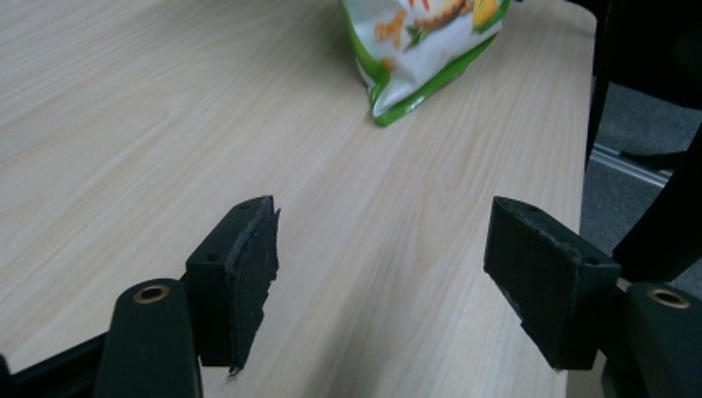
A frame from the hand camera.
1. Distance between the surface at (x=522, y=181) and the surface at (x=138, y=289) please
In millimetres, please. Reply in plain English.
The real-world distance between the surface at (x=522, y=181) and the surface at (x=138, y=289) is approximately 196 mm.
2. quick check: the surface at (x=131, y=113) or the surface at (x=197, y=231) closer to cam? Reply in plain English.
Of the surface at (x=197, y=231) and the surface at (x=131, y=113), the one nearer the lens is the surface at (x=197, y=231).
3. is the surface at (x=419, y=373) further away than 60 mm from cam
yes
